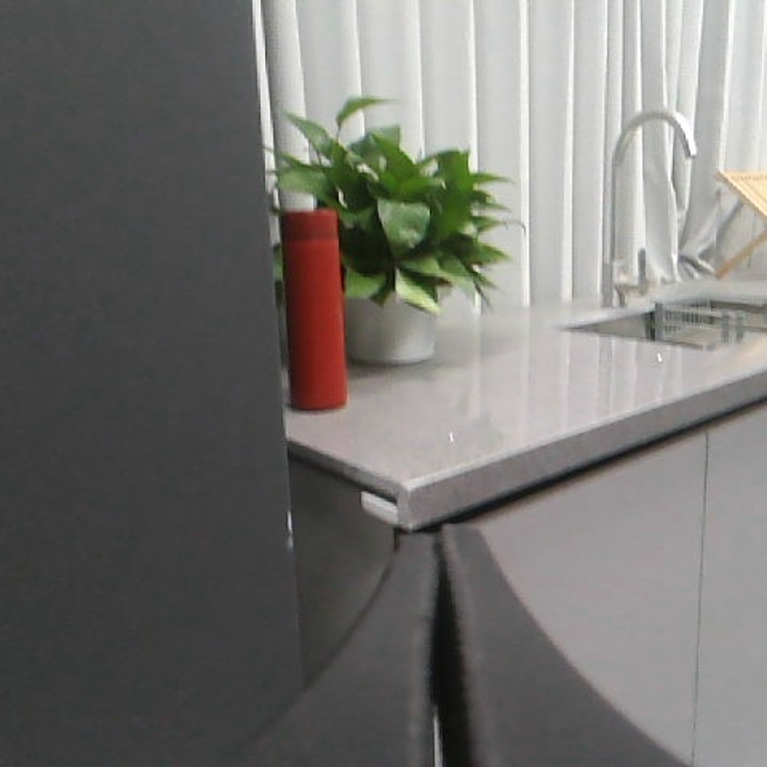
Edge to edge, how wide is the red bottle seen at (315, 306)?
A: 6.8 centimeters
B: 27.9 centimeters
C: 3.3 centimeters
D: 13.7 centimeters
Answer: A
In three-dimensional space, how far apart are the red bottle seen at (315, 306) and the potted plant seen at (389, 224)?
A: 9.1 centimeters
B: 19.4 centimeters
Answer: B
